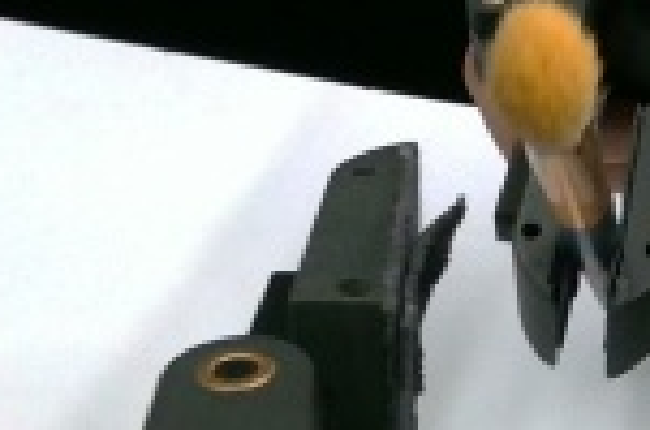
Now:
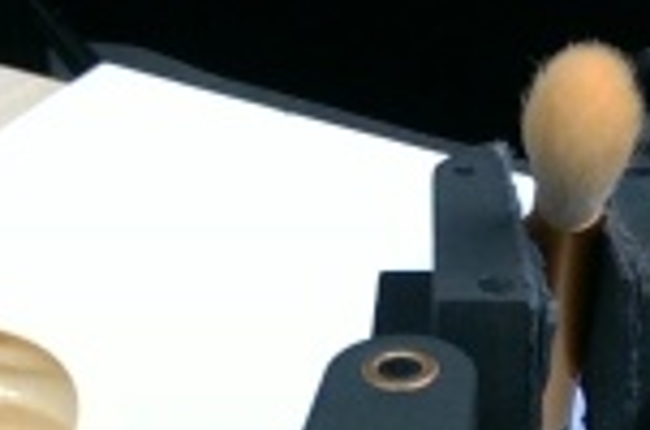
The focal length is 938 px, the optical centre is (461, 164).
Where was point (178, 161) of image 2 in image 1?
[50, 102]
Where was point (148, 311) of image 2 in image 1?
[10, 243]
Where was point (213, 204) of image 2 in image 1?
[84, 140]
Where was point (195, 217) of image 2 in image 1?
[66, 153]
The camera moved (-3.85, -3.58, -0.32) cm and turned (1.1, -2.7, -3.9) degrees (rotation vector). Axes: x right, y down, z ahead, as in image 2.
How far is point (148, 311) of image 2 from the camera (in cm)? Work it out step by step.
Same point in image 1: (10, 243)
Lens distortion: small
Without the rotation = (10, 243) rotated by (-1.1, 2.7, 3.9) degrees = (58, 230)
Shift in x = 58 − 148 = -90 px
Pixels from centre = 58 − 461 = -403 px
Depth = (focal length × move right − pixels from centre × move ahead) / shift = (938 × (-3.85) − (-403) × (-0.32)) / (-90) = (-3611.3 − 128.96) / (-90) = -3740.26 / (-90) = 41.6 cm
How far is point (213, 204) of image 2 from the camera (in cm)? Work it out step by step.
Same point in image 1: (84, 140)
Lens distortion: small
Without the rotation = (84, 140) rotated by (-1.1, 2.7, 3.9) degrees = (136, 135)
Shift in x = 136 − 213 = -77 px
Pixels from centre = 136 − 461 = -325 px
Depth = (focal length × move right − pixels from centre × move ahead) / shift = (938 × (-3.85) − (-325) × (-0.32)) / (-77) = (-3611.3 − 104) / (-77) = -3715.3 / (-77) = 48.3 cm
